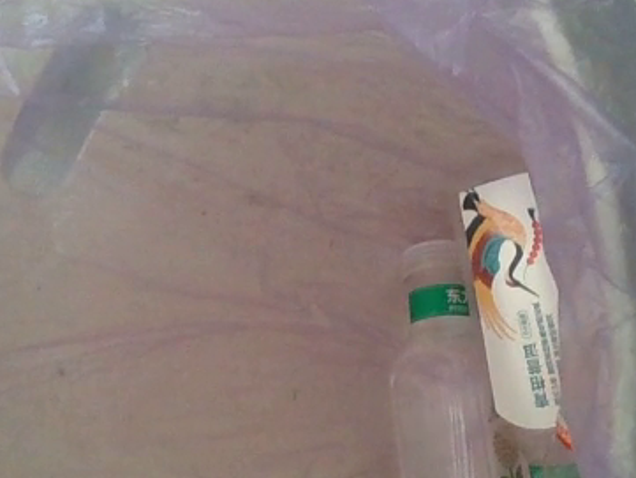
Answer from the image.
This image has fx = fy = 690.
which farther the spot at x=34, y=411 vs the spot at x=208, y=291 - The spot at x=208, y=291.
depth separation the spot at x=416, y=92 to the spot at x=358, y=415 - 0.097 m.
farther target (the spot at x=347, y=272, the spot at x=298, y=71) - The spot at x=347, y=272.
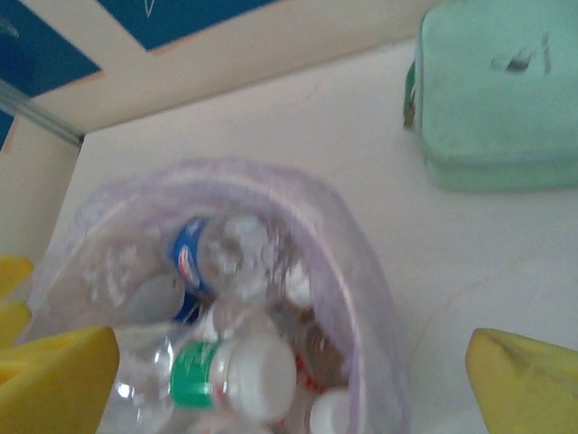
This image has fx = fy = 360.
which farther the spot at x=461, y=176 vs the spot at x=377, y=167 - The spot at x=377, y=167.
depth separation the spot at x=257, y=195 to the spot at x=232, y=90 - 0.517 m.
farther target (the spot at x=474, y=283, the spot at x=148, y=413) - The spot at x=474, y=283.
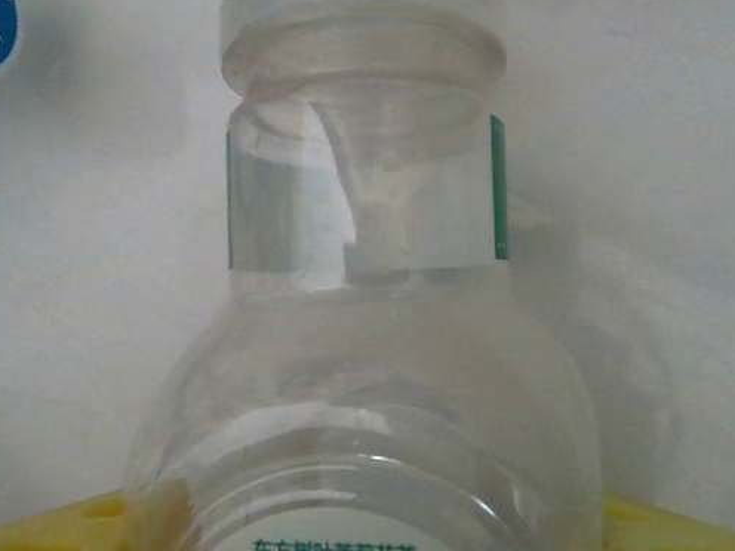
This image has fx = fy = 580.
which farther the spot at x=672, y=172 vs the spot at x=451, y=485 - The spot at x=672, y=172.
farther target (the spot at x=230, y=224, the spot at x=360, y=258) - The spot at x=230, y=224.
